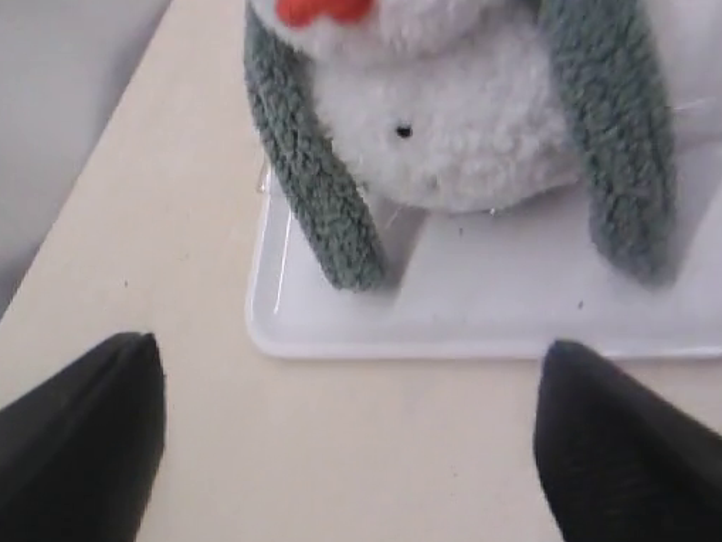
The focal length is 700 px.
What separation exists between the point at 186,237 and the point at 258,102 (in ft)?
0.682

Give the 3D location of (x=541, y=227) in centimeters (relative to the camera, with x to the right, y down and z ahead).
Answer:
(8.3, -2.0, 32.4)

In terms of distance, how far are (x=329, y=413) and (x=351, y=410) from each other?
12mm

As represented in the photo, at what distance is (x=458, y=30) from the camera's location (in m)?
0.228

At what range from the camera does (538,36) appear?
0.770 ft

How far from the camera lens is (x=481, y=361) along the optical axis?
1.052 feet

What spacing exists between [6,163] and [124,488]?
0.443 metres

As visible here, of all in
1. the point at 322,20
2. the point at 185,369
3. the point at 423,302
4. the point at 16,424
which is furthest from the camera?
the point at 185,369

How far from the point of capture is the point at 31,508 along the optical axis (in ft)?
0.243

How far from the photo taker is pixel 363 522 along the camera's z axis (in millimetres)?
327

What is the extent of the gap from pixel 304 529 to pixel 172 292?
178mm

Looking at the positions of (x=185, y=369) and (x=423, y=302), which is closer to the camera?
(x=423, y=302)

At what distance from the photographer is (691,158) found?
296mm

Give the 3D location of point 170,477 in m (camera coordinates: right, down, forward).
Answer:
(-0.106, 0.115, 0.398)

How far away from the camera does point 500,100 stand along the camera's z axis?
9.84 inches

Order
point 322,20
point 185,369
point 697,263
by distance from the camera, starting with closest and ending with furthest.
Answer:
1. point 322,20
2. point 697,263
3. point 185,369

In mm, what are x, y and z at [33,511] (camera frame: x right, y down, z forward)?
(-34, 25, 74)

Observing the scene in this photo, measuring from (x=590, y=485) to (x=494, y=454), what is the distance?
0.215 metres

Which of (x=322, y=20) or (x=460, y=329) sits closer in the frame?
(x=322, y=20)

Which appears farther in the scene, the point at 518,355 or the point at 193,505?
the point at 193,505

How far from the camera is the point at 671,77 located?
31.1cm

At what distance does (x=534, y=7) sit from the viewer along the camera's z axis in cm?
23.1

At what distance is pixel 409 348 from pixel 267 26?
17.0cm
